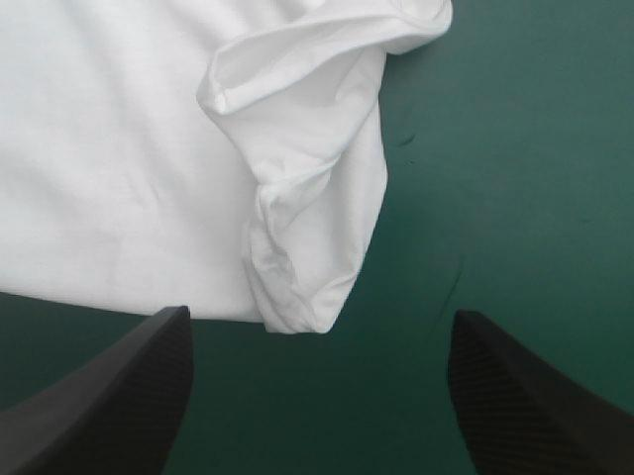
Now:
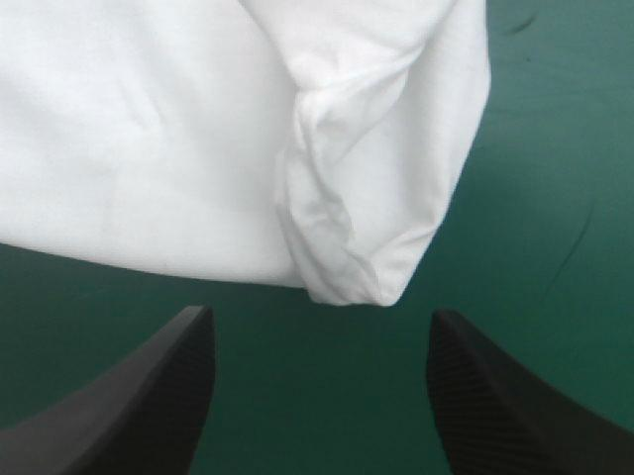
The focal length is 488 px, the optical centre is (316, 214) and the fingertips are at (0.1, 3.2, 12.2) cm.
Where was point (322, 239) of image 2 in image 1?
[274, 280]
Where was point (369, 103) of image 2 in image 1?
[305, 191]
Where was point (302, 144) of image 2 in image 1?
[261, 217]
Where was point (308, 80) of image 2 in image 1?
[265, 178]
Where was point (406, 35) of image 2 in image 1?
[327, 150]
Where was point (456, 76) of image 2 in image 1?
[363, 174]
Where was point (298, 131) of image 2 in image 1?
[259, 209]
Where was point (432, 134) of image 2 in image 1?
[349, 211]
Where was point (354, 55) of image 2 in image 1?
[294, 163]
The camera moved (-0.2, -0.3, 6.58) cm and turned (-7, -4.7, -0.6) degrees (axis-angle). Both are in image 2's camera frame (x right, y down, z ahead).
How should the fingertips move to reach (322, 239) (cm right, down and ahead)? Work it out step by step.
Same point in image 1: (274, 280)
Lens distortion: small, but the parallax is too slight for a reliable depth
Depth by eye ≈ 15.5 cm
Right of the camera = (x − centre x) × depth ÷ focal length = (322 − 316) × 15.5 ÷ 488 = 0.2 cm
Down from the camera = (y − centre y) × depth ÷ focal length = (239 − 214) × 15.5 ÷ 488 = 0.8 cm
From the fingertips = (right, down, depth) − fingertips = (0.2, 0.8, 15.5) − (0.1, 3.2, 12.2) = (0.1, -2.4, 3.3) cm
Would the fingertips close on that exact spot? no
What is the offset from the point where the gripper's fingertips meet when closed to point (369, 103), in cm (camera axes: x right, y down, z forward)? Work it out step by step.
Same point in image 1: (305, 191)
Lens distortion: small
With the camera's turn undone = (305, 191) rotated by (7, 4.7, 0.6) degrees = (346, 131)
Disparity in y = 131 − 103 = 28 px
Pixels from centre = 131 − 214 = -83 px
Depth = (focal length × move down − pixels from centre × move ahead) ÷ disparity = (488 × (-0.3) − (-83) × 6.58) ÷ 28 = (-146.4 − (-546.14)) ÷ 28 = 399.74 ÷ 28 = 14.3 cm
Right of the camera = (x − centre x) × depth ÷ focal length = (369 − 316) × 14.3 ÷ 488 = 1.6 cm
Down from the camera = (y − centre y) × depth ÷ focal length = (103 − 214) × 14.3 ÷ 488 = -3.3 cm
From the fingertips = (right, down, depth) − fingertips = (1.6, -3.3, 14.3) − (0.1, 3.2, 12.2) = (1.5, -6.5, 2.1) cm
Would the fingertips close on that exact spot? no
